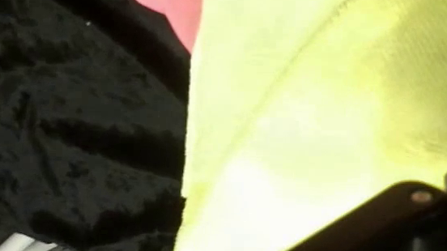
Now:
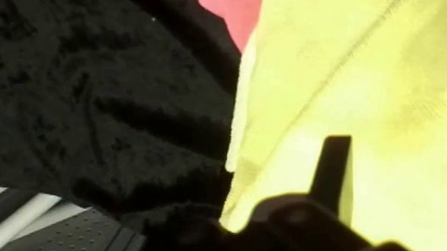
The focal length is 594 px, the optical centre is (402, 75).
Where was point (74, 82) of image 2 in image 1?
[15, 104]
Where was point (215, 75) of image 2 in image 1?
[167, 84]
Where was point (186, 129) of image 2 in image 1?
[147, 148]
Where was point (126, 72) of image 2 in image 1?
[71, 88]
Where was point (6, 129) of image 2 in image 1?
out of view
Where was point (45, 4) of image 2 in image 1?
out of view
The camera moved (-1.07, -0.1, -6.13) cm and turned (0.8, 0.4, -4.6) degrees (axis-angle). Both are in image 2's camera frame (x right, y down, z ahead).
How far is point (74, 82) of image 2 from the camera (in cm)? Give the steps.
In image 1: (15, 104)
Lens distortion: small
Without the rotation = (15, 104) rotated by (-0.8, -0.4, 4.6) degrees = (7, 81)
Parallax in x = 7 - 74 = -67 px
Pixels from centre = 7 - 402 = -395 px
Depth = (focal length * move right - pixels from centre * move ahead) / parallax = (594 * (-1.07) - (-395) * (-6.13)) / (-67) = (-635.58 - 2421.35) / (-67) = -3056.93 / (-67) = 45.6 cm
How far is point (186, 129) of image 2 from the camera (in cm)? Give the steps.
In image 1: (147, 148)
Lens distortion: small
Without the rotation = (147, 148) rotated by (-0.8, -0.4, 4.6) degrees = (136, 136)
Parallax in x = 136 - 186 = -50 px
Pixels from centre = 136 - 402 = -266 px
Depth = (focal length * move right - pixels from centre * move ahead) / parallax = (594 * (-1.07) - (-266) * (-6.13)) / (-50) = (-635.58 - 1630.58) / (-50) = -2266.16 / (-50) = 45.3 cm
